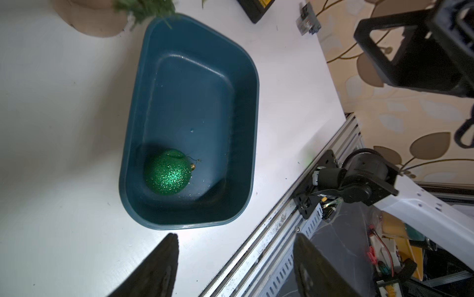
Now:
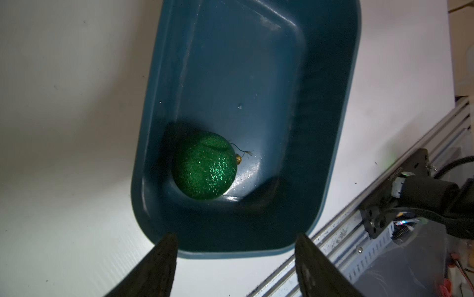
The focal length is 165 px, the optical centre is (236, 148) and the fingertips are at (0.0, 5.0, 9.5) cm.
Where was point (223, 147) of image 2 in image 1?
[180, 156]
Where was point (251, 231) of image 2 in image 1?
[206, 215]
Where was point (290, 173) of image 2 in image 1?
[232, 174]
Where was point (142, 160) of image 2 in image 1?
[125, 169]
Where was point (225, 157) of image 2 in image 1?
[181, 162]
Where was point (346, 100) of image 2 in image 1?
[256, 120]
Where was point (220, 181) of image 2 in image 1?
[179, 179]
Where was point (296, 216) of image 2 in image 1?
[236, 200]
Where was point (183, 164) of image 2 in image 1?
[152, 169]
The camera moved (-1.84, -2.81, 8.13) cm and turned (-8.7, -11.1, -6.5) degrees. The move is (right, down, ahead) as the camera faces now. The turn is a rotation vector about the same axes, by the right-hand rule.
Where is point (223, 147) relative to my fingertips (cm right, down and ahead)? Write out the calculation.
Same point in image 1: (180, 156)
Lens distortion: small
Without the rotation = (180, 156) rotated by (8.7, 11.1, 6.5) degrees = (214, 127)
Parallax in y = 127 - 147 = -20 px
Pixels from centre = 127 - 148 = -21 px
Depth = (focal length · move down - pixels from centre · move ahead) / parallax = (165 · (-2.81) - (-21) · 8.13) / (-20) = (-463.65 - (-170.73)) / (-20) = -292.92 / (-20) = 14.6 cm
Right of the camera = (x - centre x) · depth / focal length = (223 - 236) · 14.6 / 165 = -1.2 cm
Down from the camera = (y - centre y) · depth / focal length = (147 - 148) · 14.6 / 165 = -0.1 cm
Offset = (right, down, depth) - fingertips = (-1.2, -0.1, 14.6) - (0.0, 5.0, 9.5) = (-1.2, -5.1, 5.1) cm
If I closed now, would that point be between the fingertips? no
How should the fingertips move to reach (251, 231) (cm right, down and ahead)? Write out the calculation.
Same point in image 1: (206, 215)
Lens distortion: small
Without the rotation = (206, 215) rotated by (8.7, 11.1, 6.5) degrees = (233, 185)
Parallax in y = 185 - 231 = -46 px
Pixels from centre = 185 - 148 = 37 px
Depth = (focal length · move down - pixels from centre · move ahead) / parallax = (165 · (-2.81) - 37 · 8.13) / (-46) = (-463.65 - 300.81) / (-46) = -764.46 / (-46) = 16.6 cm
Right of the camera ≈ 1.5 cm
Down from the camera ≈ 7.9 cm
Offset = (right, down, depth) - fingertips = (1.5, 7.9, 16.6) - (0.0, 5.0, 9.5) = (1.5, 2.9, 7.1) cm
If I closed now, would that point be between the fingertips? no
